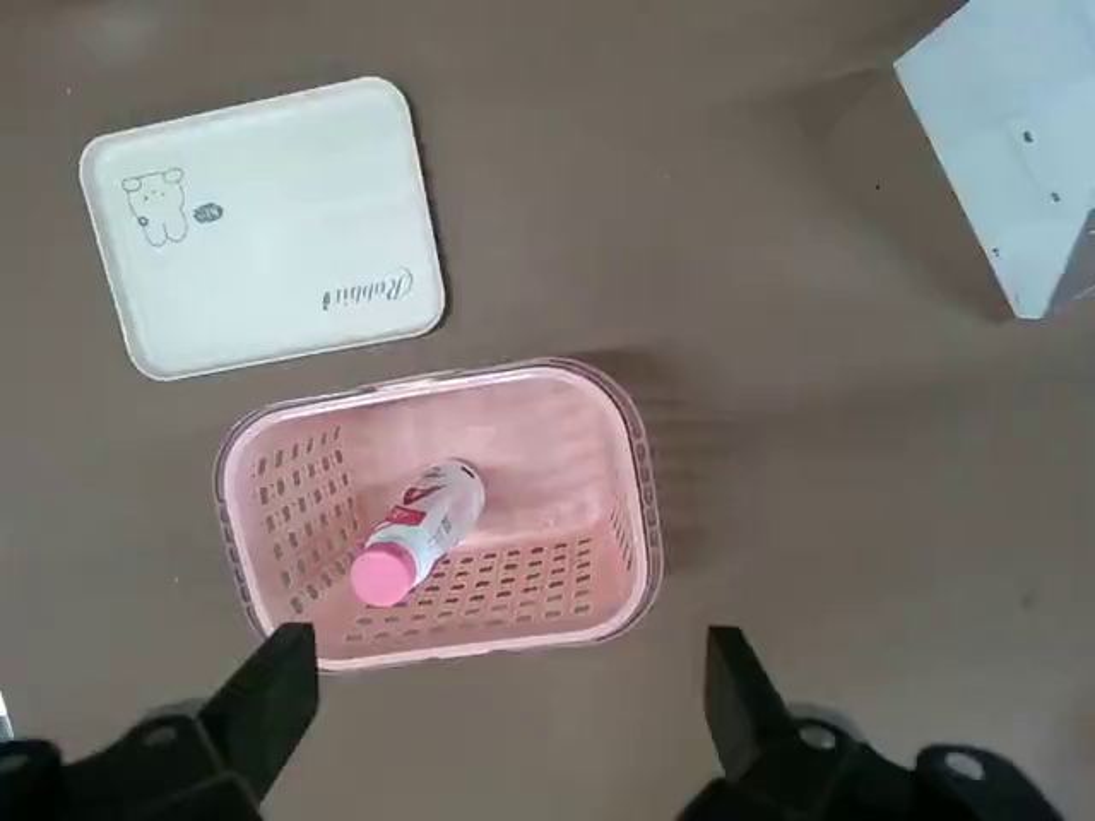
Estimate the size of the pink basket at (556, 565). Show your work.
Actual size ≈ 29.6 cm
Opposite edges: (228, 550), (651, 488)
Size in the image = √((651 - 228)² + (550 - 488)²) = 428 px
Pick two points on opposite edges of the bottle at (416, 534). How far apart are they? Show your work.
Actual size ≈ 5.1 cm
Opposite edges: (390, 509), (439, 556)
Size in the image = √((439 - 390)² + (556 - 509)²) = 68 px
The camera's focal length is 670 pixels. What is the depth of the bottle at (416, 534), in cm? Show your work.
Depth = focal length · actual size / size in the image = 670 · 5.1 / 68 = 50.2 cm
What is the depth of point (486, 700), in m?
0.659
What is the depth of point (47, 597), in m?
0.677
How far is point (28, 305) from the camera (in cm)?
62.5
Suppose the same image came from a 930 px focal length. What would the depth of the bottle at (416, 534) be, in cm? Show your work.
Depth = focal length · actual size / size in the image = 930 · 5.1 / 68 = 69.8 cm
